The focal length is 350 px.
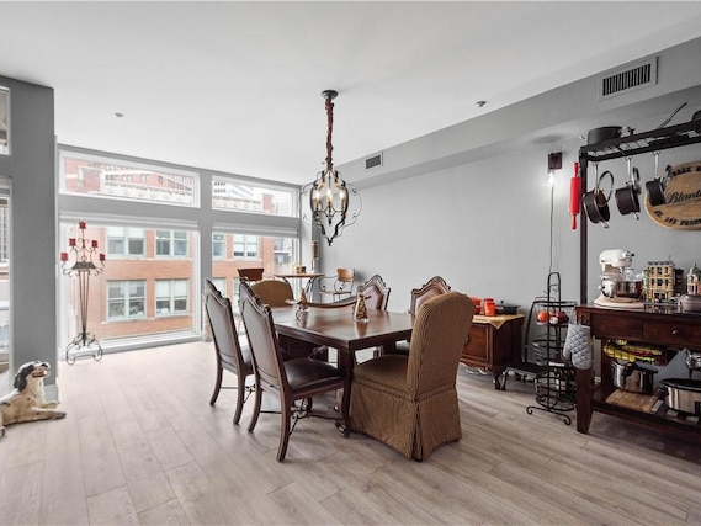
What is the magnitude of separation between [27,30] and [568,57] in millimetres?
3814

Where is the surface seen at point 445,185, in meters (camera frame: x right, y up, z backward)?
(1.24, 1.02, -4.66)

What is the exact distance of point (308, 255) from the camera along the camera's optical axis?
22.5 ft

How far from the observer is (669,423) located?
218 cm

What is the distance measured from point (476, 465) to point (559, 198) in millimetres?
2743

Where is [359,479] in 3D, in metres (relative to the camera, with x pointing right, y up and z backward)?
(0.05, -1.19, -1.95)

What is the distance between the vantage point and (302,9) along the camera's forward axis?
2168mm

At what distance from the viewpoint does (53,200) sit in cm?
311

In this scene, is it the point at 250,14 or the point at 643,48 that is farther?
the point at 643,48

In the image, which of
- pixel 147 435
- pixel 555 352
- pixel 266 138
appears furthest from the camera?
pixel 266 138

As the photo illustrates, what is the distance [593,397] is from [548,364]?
1.54 ft

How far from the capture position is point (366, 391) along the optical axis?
2.40 meters

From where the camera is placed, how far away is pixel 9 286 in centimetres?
295

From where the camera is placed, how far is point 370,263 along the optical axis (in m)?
5.78

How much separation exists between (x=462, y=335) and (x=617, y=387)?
4.71 feet

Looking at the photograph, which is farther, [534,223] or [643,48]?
[534,223]

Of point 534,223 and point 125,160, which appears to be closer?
point 534,223

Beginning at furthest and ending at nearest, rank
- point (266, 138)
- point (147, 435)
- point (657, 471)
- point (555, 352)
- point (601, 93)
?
point (266, 138) > point (555, 352) > point (601, 93) > point (147, 435) > point (657, 471)

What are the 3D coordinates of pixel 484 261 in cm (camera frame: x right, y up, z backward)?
(159, 2, -423)

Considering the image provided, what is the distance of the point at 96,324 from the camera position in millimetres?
4772

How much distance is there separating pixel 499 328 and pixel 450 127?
90.8 inches

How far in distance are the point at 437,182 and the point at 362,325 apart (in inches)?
112

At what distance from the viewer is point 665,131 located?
2.21m
